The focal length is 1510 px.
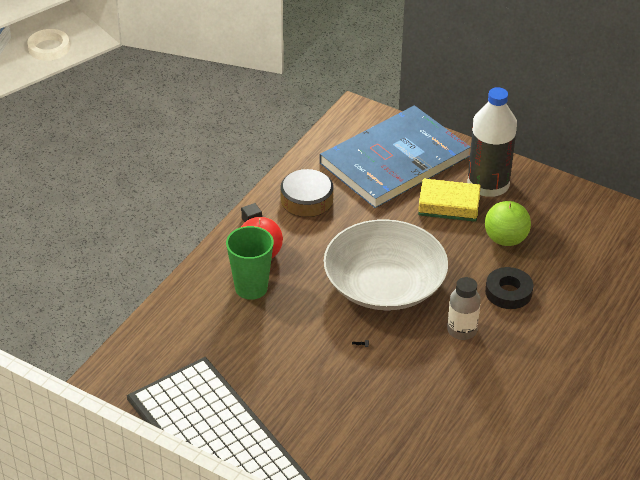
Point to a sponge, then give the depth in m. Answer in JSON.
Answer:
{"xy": [449, 200], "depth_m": 2.397}

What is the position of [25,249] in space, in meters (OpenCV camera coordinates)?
(-0.665, 0.021, 3.402)

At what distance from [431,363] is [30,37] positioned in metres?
2.104

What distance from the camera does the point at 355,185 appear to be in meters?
2.447

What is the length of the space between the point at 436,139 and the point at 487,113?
17.7 cm

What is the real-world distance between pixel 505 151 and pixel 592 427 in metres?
0.502

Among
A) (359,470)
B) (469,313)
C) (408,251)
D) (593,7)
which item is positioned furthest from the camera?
(593,7)

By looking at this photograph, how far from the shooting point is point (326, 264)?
2.267 metres

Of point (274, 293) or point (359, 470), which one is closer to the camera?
point (359, 470)

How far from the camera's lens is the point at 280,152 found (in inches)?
143.91

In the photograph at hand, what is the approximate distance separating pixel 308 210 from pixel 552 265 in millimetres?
393

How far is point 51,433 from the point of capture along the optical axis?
72.47 inches

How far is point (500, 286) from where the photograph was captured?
2271 mm

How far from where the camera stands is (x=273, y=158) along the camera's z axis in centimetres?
363.9

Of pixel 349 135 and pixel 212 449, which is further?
pixel 349 135

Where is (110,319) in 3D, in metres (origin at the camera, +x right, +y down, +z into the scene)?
(-0.451, 0.171, 3.246)

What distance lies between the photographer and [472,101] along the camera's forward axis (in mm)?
2816

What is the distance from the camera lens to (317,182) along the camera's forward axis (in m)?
2.417

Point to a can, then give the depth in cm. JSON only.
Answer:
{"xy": [306, 193], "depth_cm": 239.7}
